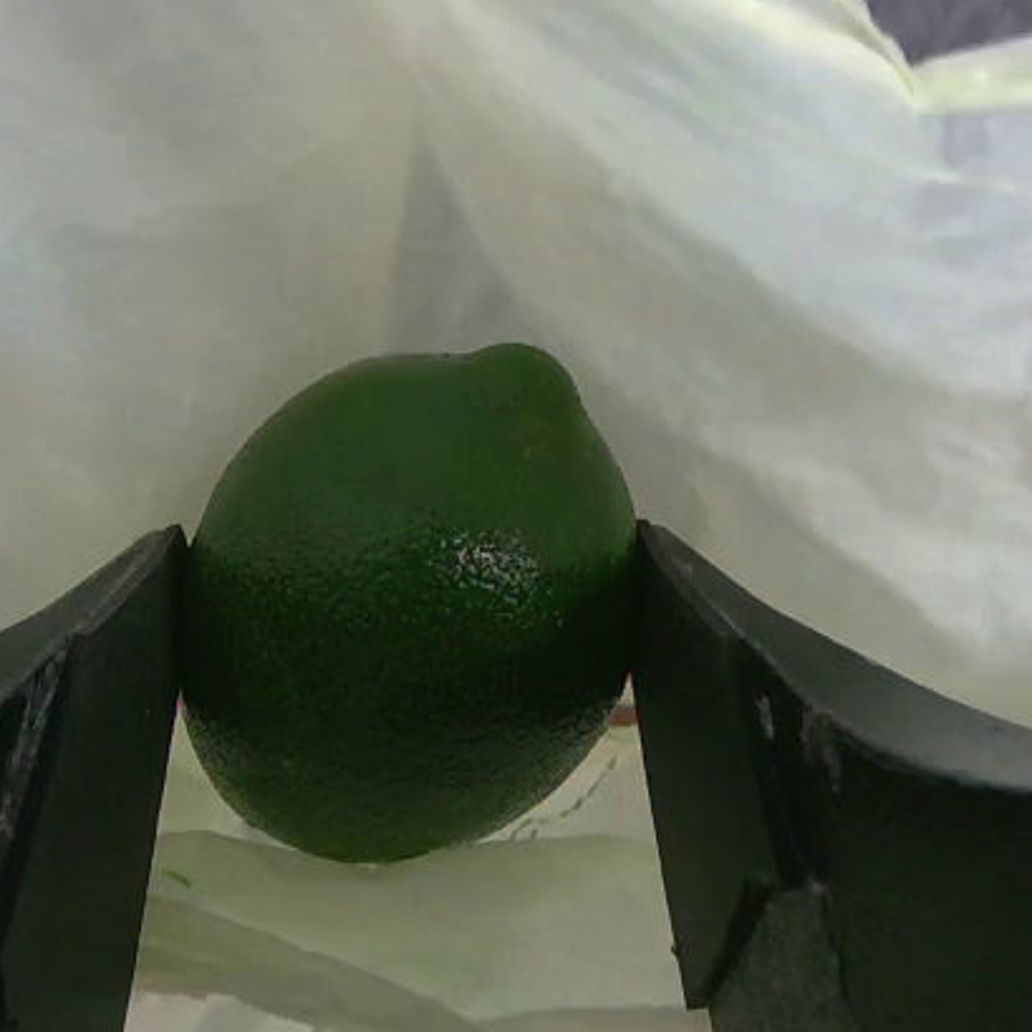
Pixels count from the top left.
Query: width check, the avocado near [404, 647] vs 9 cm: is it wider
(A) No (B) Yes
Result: A
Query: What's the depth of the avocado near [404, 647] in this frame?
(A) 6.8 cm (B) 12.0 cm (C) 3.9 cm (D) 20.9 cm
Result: B
